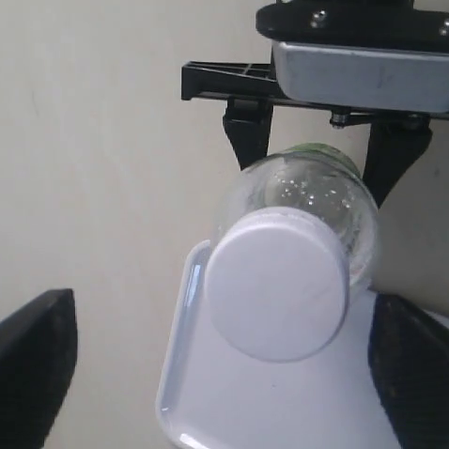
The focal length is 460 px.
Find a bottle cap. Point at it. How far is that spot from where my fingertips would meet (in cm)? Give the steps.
Where the fingertips would meet: at (230, 326), depth: about 12.0 cm
Bottle cap: at (276, 275), depth: about 12.4 cm
Forward = object depth - fingertip depth = 12.4 - 12.0 = 0.4 cm
Right of the fingertips: about 1.2 cm
Down from the fingertips: about -1.2 cm
Straight-line distance = sqrt(forward^2 + right^2 + down^2) = sqrt(0.4^2 + 1.2^2 + (-1.2)^2) = 1.7 cm
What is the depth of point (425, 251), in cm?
32.1
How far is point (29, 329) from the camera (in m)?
0.09
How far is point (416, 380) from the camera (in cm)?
9.6
